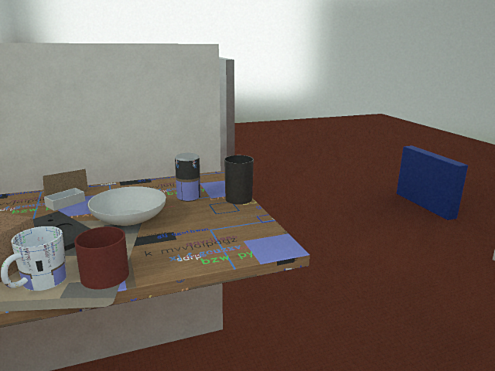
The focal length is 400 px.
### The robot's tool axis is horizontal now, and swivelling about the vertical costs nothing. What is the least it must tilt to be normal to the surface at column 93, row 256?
0°

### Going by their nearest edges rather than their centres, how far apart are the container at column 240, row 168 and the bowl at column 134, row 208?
0.171 m

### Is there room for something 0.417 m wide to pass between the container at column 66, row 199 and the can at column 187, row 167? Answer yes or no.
no

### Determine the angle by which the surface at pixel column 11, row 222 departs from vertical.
89°

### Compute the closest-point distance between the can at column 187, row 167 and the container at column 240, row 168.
0.068 m

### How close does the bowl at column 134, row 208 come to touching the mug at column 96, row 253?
0.081 m

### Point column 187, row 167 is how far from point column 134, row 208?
0.171 m

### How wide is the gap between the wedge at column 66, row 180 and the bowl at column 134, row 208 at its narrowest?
0.160 m

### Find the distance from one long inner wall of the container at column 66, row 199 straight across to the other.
0.041 m

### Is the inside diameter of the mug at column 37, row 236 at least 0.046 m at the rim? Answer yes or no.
yes

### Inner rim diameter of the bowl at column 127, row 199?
0.176 m

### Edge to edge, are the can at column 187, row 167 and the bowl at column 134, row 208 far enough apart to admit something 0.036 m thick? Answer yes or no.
yes

